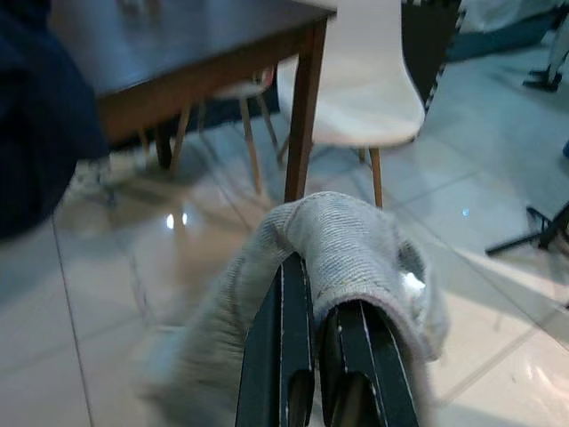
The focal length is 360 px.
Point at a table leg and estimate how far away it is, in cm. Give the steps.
Position in the image: (307, 82)
Endpoints: (292, 110), (314, 112)
Apparent size = √((314 − 292)² + (112 − 110)²) = 22 px
Actual size ≈ 5.4 cm
Depth = focal length × actual size / apparent size = 360 × 5.4 / 22 = 88.4 cm
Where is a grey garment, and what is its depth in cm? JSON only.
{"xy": [358, 255], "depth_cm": 8.9}
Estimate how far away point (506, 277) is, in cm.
117.0
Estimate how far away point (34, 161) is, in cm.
34.9
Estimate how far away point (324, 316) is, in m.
0.077
